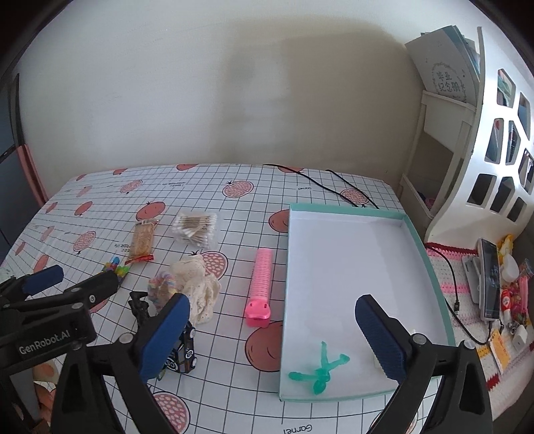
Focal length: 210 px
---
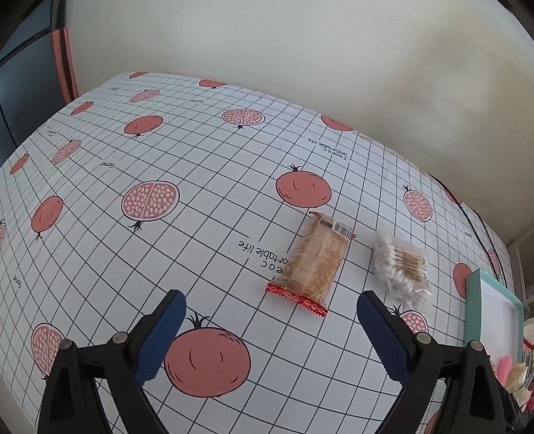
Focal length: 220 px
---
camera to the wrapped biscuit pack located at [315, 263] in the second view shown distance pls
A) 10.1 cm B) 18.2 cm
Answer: B
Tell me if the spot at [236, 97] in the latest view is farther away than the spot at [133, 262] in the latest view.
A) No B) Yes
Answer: B
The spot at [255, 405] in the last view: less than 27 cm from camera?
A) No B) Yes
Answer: B
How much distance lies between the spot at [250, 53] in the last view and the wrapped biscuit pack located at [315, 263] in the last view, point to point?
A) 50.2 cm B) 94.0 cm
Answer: A
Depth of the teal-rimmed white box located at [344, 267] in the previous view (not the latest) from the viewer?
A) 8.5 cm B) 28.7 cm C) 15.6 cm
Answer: B
